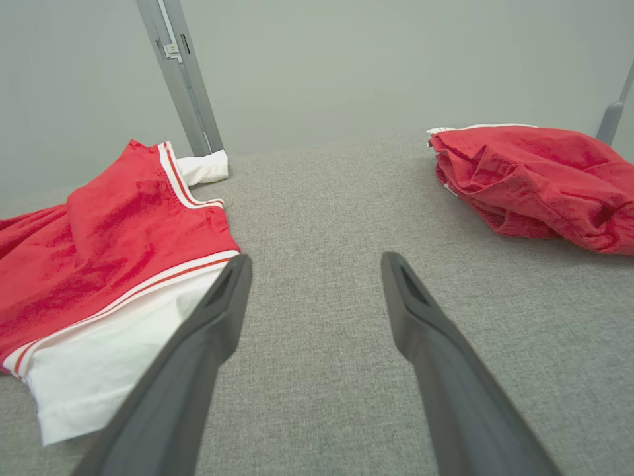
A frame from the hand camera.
For this image, determine the depth of the spot at (352, 160). Give it in cm. Roughly is fine. Format: JSON
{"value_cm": 38}
I'd like the distance from the camera to the spot at (509, 186). Give it in cm. Roughly is fine. Format: JSON
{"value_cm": 21}
How much distance separates the camera from the spot at (219, 189) in cm? Roughly is fine. Format: JSON
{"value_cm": 36}
More than 17 centimeters between the camera and the spot at (150, 200)? Format: JSON
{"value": true}
The spot at (339, 203) and the spot at (367, 316): which one is nearer to the camera? Format: JSON
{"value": "spot at (367, 316)"}
